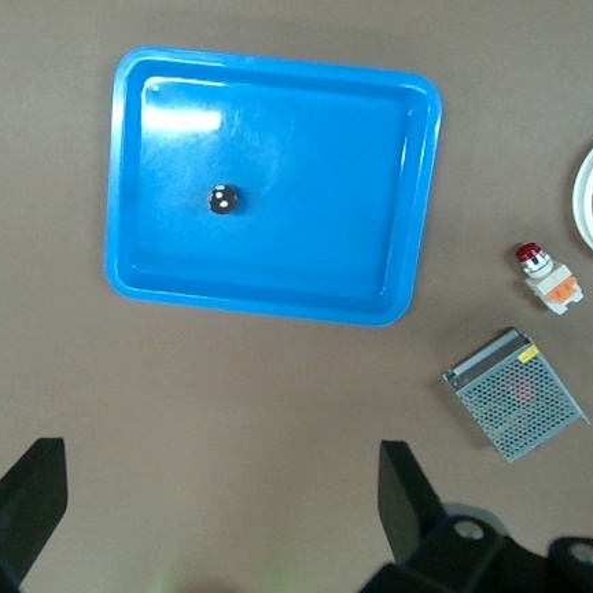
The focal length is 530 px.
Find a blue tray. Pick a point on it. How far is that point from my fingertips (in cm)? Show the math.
Where the fingertips would meet: at (222, 470), depth ~ 16.4 cm
Blue tray: at (264, 305), depth ~ 58.0 cm
Forward = object depth - fingertip depth = 58.0 - 16.4 = 41.6 cm
Right of the fingertips ~ 2.0 cm
Down from the fingertips ~ -2.3 cm
Total distance = sqrt(forward**2 + right**2 + down**2) = sqrt(41.6**2 + 2.0**2 + (-2.3)**2) = 41.7 cm
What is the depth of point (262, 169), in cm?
58.0
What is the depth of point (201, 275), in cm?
60.4
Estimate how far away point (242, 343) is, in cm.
62.1
